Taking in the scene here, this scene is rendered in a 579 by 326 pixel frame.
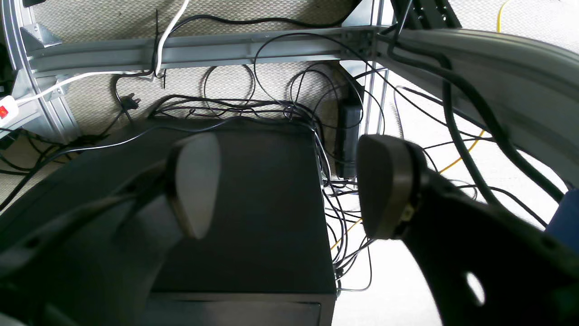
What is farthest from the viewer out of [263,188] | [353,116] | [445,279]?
[353,116]

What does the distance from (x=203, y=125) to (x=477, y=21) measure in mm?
502

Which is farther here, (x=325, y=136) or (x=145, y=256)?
(x=325, y=136)

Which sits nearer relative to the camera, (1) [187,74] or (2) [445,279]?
(2) [445,279]

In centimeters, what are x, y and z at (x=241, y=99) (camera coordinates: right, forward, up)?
(-9.9, 46.0, 12.3)

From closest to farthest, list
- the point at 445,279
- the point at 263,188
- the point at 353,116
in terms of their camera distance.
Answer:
the point at 445,279 < the point at 263,188 < the point at 353,116

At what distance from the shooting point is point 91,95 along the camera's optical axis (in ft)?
1.52

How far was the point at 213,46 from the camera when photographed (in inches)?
15.64

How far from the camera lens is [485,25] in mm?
402

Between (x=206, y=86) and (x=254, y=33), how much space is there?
13.3 cm

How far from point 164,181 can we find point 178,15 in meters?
0.42

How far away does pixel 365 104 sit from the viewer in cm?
43.7

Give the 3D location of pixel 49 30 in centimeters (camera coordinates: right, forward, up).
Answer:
(-43.5, 42.6, 24.1)

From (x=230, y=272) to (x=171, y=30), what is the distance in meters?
0.39

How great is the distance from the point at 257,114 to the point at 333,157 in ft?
0.56

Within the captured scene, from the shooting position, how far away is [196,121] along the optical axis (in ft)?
1.54

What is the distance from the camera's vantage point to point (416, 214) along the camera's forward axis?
0.07m

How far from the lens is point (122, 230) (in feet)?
0.20

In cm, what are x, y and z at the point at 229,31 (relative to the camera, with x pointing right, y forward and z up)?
(-11.0, 41.4, 22.7)

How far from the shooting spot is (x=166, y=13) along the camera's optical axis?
40.2cm

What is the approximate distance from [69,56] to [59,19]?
75 mm

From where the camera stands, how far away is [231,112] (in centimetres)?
47.2

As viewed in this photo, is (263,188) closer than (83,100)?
Yes
